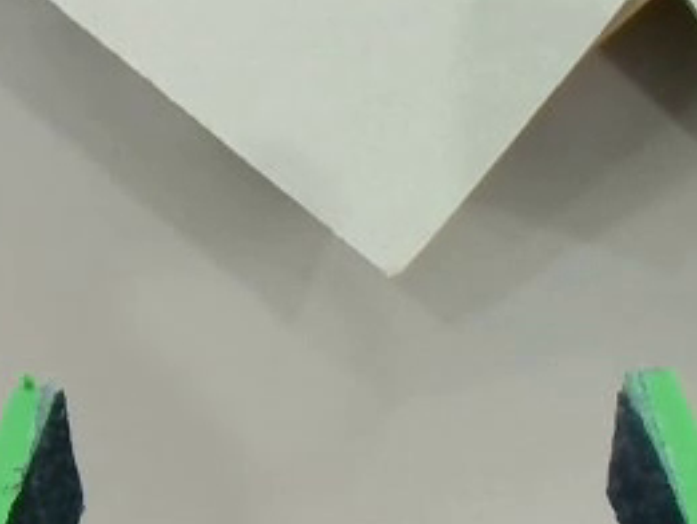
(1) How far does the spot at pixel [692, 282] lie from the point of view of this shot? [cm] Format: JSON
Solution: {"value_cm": 39.1}
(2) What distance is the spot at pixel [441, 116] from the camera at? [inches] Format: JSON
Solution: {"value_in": 12.4}
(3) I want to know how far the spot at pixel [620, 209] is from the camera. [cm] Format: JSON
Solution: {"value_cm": 39.1}
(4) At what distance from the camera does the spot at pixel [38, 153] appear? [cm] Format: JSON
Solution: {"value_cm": 37.9}
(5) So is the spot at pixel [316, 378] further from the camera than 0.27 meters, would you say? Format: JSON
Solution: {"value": true}
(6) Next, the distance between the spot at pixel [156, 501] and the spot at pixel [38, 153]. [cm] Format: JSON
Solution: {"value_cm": 14.8}
